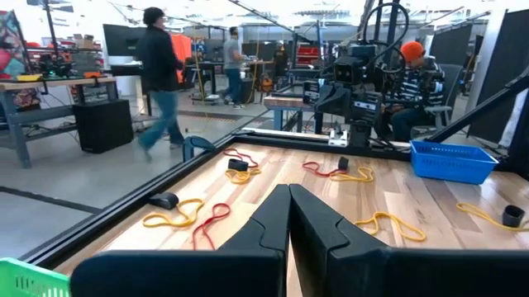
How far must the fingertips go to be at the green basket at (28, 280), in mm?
287 mm.

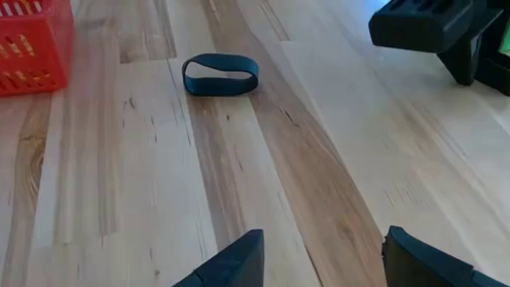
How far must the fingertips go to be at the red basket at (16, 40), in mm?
222 mm.

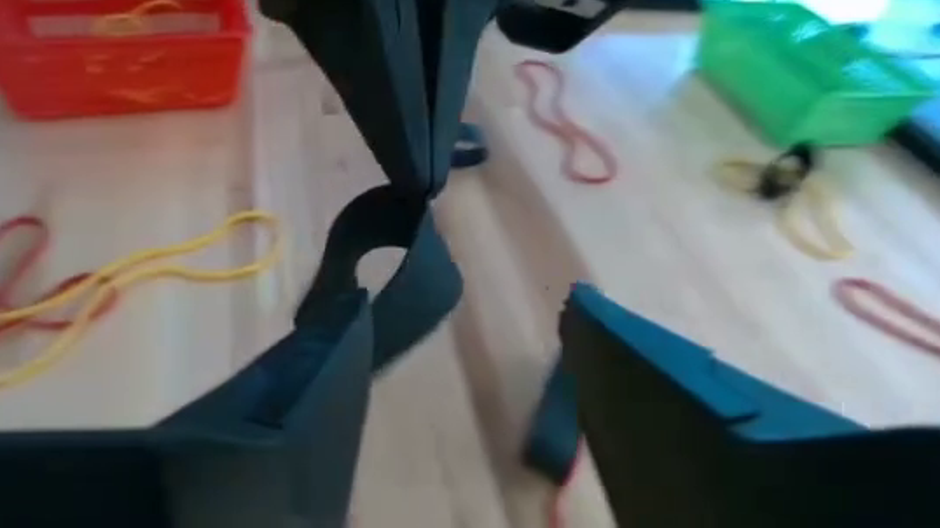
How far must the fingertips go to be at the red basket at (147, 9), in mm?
389 mm.

